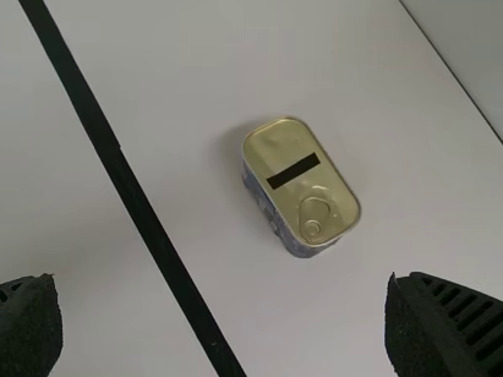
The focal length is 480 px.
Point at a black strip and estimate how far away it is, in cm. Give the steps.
Location: (302, 165)
Endpoints: (270, 184), (317, 157)
Apparent size = sqrt((317 - 270)**2 + (184 - 157)**2) = 54 px
Real size ~ 4.1 cm
Distance = focal length * real size / apparent size = 480 * 4.1 / 54 = 36.4 cm
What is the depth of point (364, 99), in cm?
43.0
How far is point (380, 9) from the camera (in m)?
0.457
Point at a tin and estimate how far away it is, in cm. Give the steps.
Location: (309, 205)
Endpoints: (258, 129), (334, 243)
Apparent size = sqrt((334 - 258)**2 + (243 - 129)**2) = 137 px
Real size ~ 10.2 cm
Distance = focal length * real size / apparent size = 480 * 10.2 / 137 = 35.7 cm
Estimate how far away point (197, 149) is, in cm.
40.2
